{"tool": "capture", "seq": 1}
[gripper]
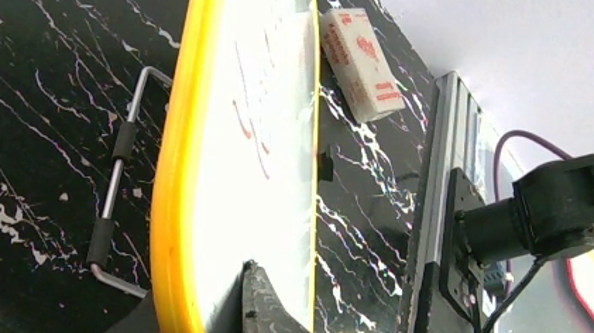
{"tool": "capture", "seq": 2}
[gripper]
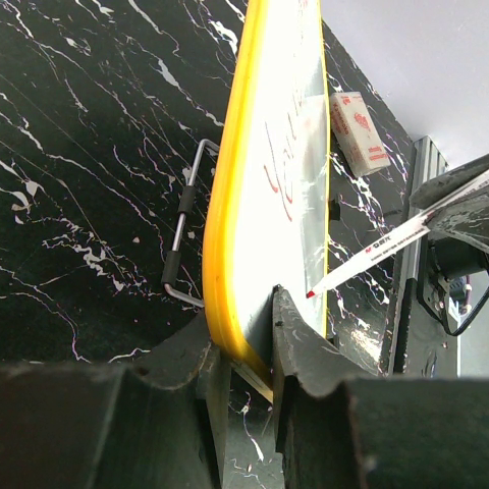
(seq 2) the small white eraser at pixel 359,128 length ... 11.7 cm.
